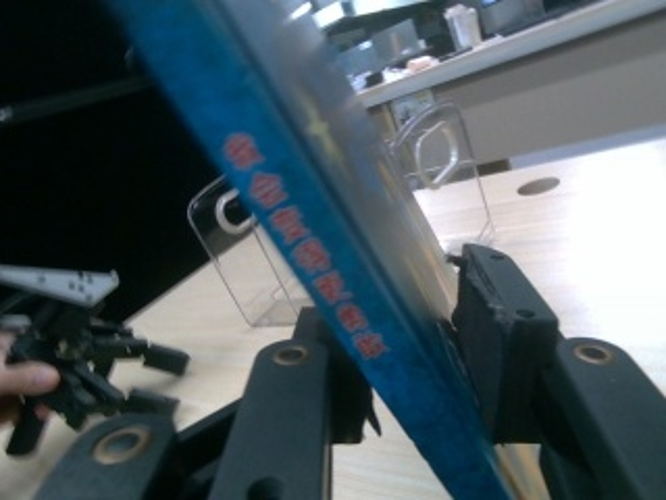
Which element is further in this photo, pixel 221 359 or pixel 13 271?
pixel 221 359

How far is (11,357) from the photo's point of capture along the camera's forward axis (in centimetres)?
35.5

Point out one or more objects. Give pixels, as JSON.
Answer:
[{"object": "book", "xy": [298, 178]}]

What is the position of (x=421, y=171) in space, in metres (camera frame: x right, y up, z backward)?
(0.068, 0.059, -0.338)

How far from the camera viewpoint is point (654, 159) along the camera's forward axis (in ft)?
1.511

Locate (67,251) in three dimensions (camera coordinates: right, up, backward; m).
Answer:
(-0.744, -0.003, -1.345)

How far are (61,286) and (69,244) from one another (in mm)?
1124

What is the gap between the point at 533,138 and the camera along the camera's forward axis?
1596mm

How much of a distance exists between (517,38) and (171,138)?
48.22 inches

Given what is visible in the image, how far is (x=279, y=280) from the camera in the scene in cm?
46.1

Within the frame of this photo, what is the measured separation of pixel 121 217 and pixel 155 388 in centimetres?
113.9

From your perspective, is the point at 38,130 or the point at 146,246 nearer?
the point at 38,130

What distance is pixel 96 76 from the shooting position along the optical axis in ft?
4.828

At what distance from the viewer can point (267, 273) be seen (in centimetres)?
47.4

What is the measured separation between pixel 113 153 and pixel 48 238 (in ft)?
1.069

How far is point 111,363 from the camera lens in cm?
43.5

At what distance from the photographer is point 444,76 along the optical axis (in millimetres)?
1644
